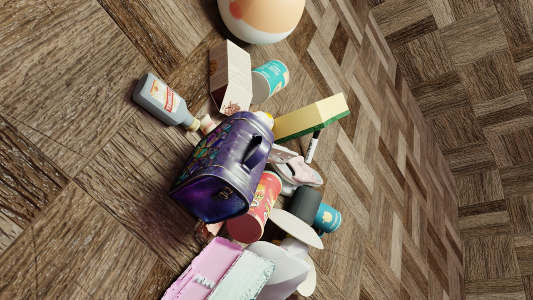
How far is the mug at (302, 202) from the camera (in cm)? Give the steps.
Edges: (311, 188), (299, 218)
Actual size ≈ 9.8 cm
Size in the image = √((311 - 299)² + (218 - 188)²) = 32 px
Focal length ≈ 380 px
Depth = focal length × actual size / size in the image = 380 × 9.8 / 32 = 116.4 cm
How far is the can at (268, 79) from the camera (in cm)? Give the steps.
Edges: (267, 61), (267, 100)
Actual size ≈ 11.7 cm
Size in the image = 100 - 61 = 39 px
Depth = focal length × actual size / size in the image = 380 × 11.7 / 39 = 114.0 cm
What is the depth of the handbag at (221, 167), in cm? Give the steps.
Edges: (258, 116), (198, 217)
Actual size ≈ 25.2 cm
Size in the image = √((258 - 198)² + (217 - 116)²) = 117 px
Depth = focal length × actual size / size in the image = 380 × 25.2 / 117 = 81.8 cm
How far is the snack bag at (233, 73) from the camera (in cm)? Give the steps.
Edges: (227, 39), (231, 114)
Actual size ≈ 20.5 cm
Size in the image = √((231 - 227)² + (114 - 39)²) = 75 px
Depth = focal length × actual size / size in the image = 380 × 20.5 / 75 = 103.9 cm
